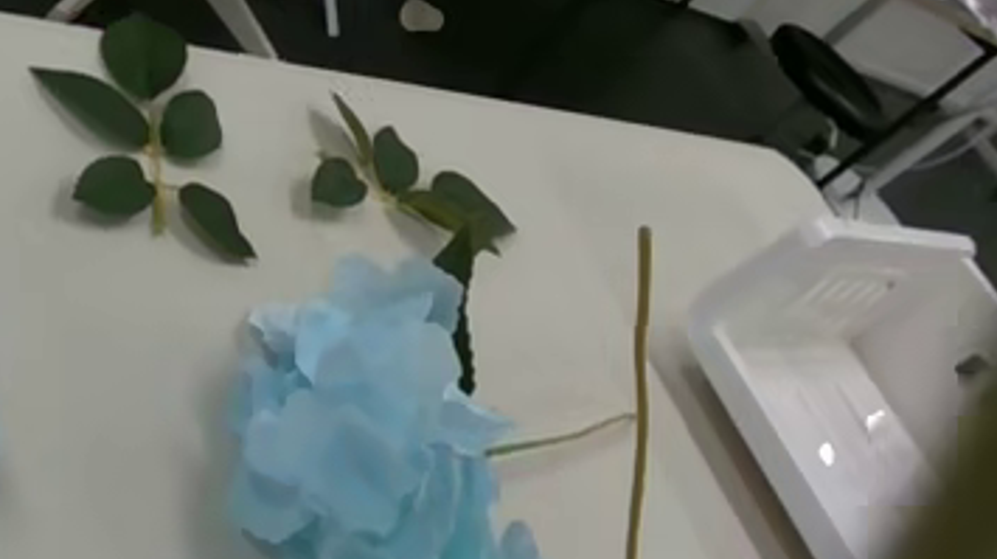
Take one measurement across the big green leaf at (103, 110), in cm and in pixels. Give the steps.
Real span ≈ 4.9 cm
Endpoints: (64, 71), (140, 147)
Apparent span = √((140 - 64)² + (147 - 71)²) = 107 px
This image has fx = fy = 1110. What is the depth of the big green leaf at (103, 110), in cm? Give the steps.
Distance = focal length · real span / apparent span = 1110 · 4.9 / 107 = 50.8 cm
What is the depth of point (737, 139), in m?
3.246
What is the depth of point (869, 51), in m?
4.051
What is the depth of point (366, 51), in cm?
225.2
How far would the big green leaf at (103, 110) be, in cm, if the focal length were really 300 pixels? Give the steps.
Distance = focal length · real span / apparent span = 300 · 4.9 / 107 = 13.7 cm
